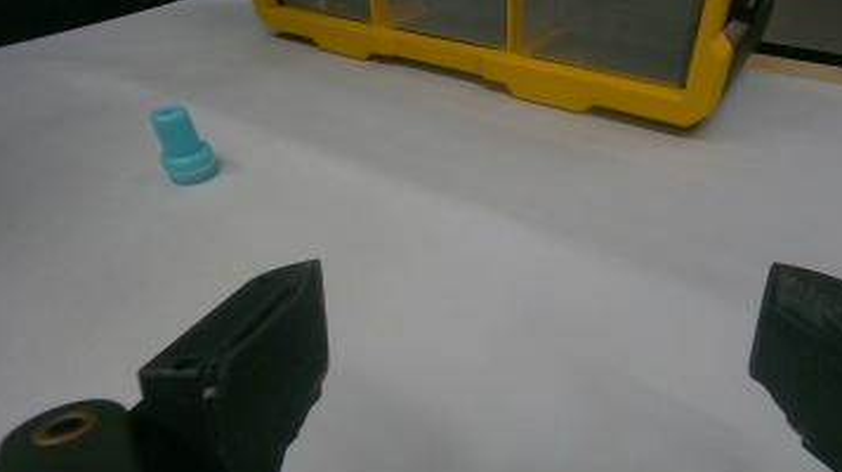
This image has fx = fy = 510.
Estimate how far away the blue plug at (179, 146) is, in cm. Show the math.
Real size: about 2.3 cm
Edge pixels: (160, 159), (196, 135)
Size in the image = sqrt((196 - 160)^2 + (159 - 135)^2) = 43 px
Distance = focal length * real size / size in the image = 510 * 2.3 / 43 = 27.3 cm
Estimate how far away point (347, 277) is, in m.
0.222
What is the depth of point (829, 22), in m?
1.358
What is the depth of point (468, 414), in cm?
17.1
